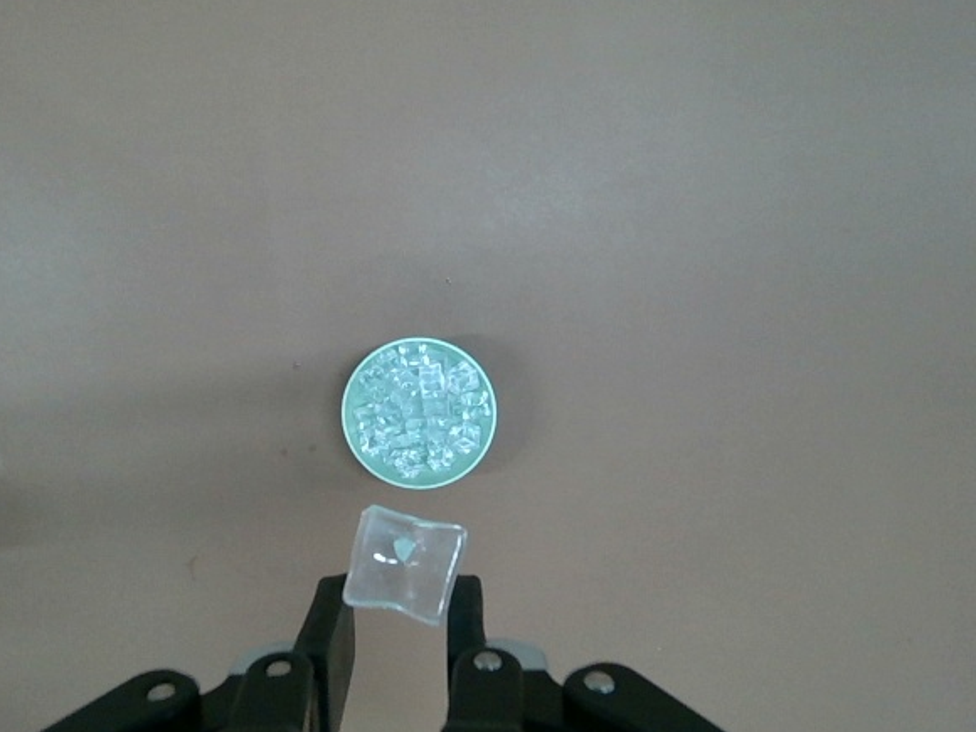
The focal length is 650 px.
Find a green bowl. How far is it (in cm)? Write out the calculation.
Pixel: (350, 409)
Endpoints: (342, 413), (497, 413)
Apparent span = 497 − 342 = 155 px
True span ≈ 13.6 cm
Distance = focal length × true span ÷ apparent span = 650 × 13.6 ÷ 155 = 57.0 cm
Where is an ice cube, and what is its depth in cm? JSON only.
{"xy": [406, 561], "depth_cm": 16.6}
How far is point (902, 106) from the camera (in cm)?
57.0
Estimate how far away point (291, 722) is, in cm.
10.0
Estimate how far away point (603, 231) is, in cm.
59.0
